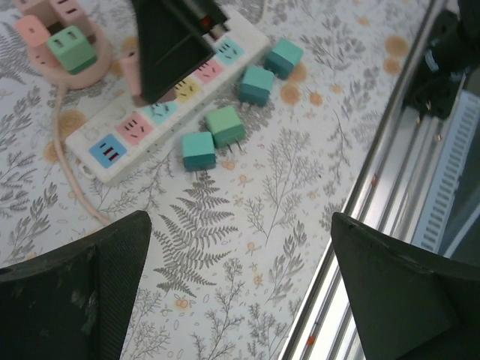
Is there more horizontal room between the white power strip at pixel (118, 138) and the right edge of the photo than between it and the left edge?
Yes

In image coordinates where y increases downward, which object has the smaller y value: the green block at pixel (69, 45) or the white power strip?
The green block

If the gripper moved left, as seen from its wrist camera, would that carry it toward the green block at pixel (69, 45)?
Yes

